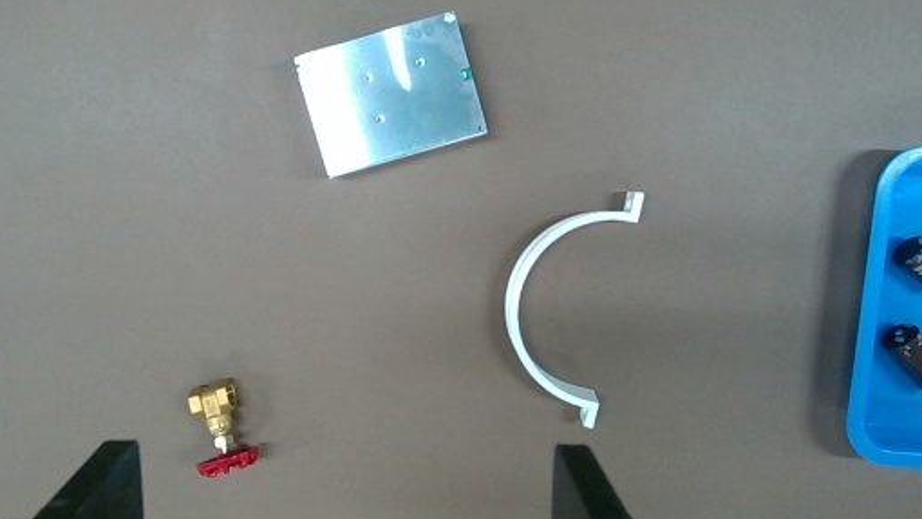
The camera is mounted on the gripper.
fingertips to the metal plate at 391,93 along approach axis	39 cm.
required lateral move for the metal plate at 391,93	Right.
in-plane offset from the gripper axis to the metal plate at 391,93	1 cm to the right, then 13 cm up.
